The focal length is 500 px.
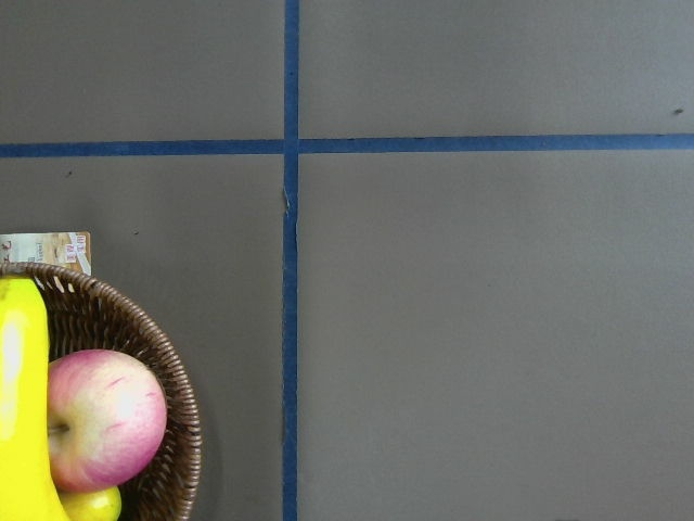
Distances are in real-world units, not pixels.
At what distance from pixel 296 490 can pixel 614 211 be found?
11.35 inches

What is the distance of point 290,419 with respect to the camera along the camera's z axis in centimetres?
34.9

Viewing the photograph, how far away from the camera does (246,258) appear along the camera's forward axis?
13.77 inches

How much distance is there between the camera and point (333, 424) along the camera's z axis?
348 mm

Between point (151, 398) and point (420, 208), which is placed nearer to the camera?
point (151, 398)

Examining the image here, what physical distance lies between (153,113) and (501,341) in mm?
289

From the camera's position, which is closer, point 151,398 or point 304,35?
point 151,398

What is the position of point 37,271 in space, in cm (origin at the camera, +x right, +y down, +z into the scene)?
(-19.4, 0.8, 31.2)

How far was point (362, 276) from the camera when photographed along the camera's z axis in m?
0.345

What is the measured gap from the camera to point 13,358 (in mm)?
255

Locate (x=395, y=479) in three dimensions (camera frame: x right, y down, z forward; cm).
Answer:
(3.2, 15.2, 34.6)

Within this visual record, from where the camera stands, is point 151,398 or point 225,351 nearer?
point 151,398

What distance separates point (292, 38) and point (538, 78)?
0.170m

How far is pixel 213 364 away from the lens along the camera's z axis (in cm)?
35.2

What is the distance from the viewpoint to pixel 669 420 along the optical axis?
1.098 ft

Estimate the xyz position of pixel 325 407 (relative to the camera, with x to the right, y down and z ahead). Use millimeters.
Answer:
(-16, 103, 348)

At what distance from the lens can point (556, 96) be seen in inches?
13.25

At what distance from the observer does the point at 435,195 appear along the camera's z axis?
1.122ft

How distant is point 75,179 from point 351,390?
24.6cm

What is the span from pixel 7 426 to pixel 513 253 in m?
0.308

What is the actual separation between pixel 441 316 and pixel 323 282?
8.4cm
